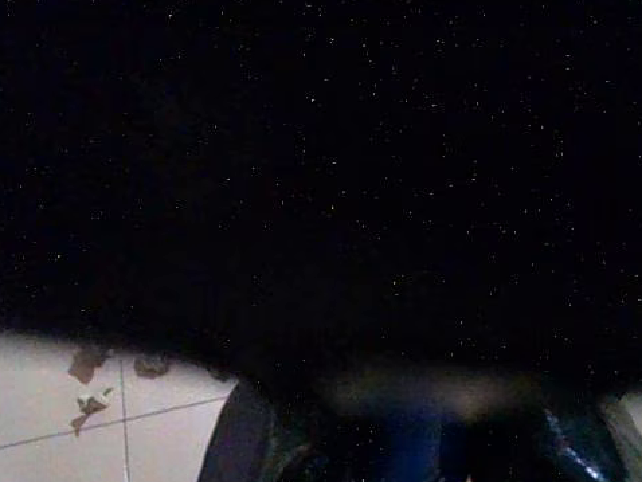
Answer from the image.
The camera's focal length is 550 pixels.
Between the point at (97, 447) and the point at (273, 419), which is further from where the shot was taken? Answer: point at (97, 447)
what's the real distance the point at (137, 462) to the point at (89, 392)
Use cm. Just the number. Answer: 16.3
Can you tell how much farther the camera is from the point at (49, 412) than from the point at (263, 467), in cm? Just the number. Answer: 85.3
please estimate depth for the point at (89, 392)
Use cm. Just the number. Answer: 94.6
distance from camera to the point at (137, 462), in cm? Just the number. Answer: 86.3
